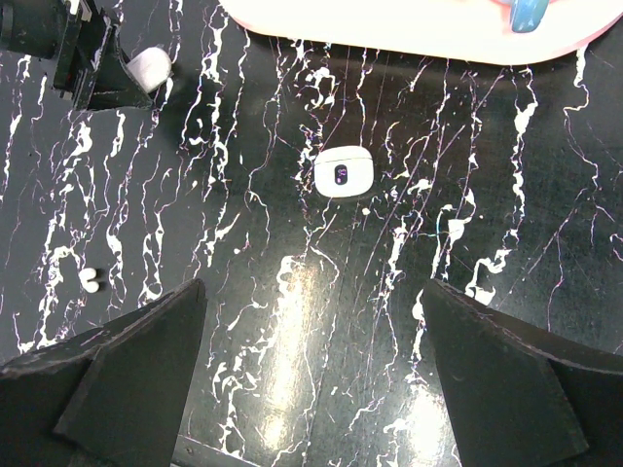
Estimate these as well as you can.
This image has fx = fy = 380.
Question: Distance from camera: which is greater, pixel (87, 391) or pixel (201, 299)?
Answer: pixel (201, 299)

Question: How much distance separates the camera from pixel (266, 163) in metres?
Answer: 0.388 m

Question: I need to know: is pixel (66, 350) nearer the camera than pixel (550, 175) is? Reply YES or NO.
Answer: YES

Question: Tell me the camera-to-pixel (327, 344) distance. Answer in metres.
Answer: 0.352 m

